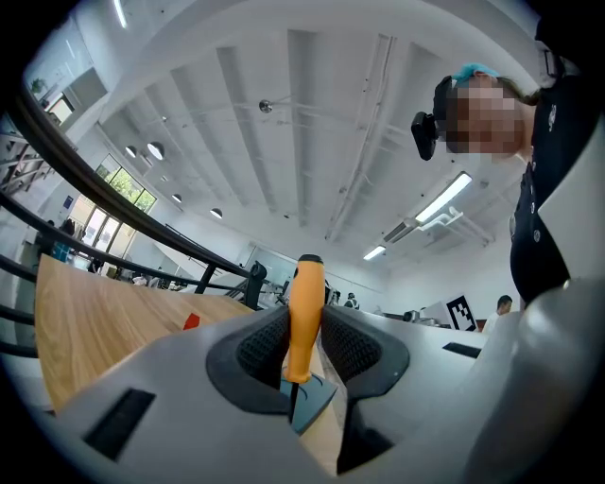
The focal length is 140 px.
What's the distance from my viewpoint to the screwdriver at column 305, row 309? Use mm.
103 millimeters
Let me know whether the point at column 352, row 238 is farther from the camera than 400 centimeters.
yes
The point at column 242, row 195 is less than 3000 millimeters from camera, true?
no
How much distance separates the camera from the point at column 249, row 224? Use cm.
573.7 centimeters
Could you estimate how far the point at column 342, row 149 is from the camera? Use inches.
96.2 inches
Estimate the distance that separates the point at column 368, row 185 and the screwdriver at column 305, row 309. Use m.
3.327 meters
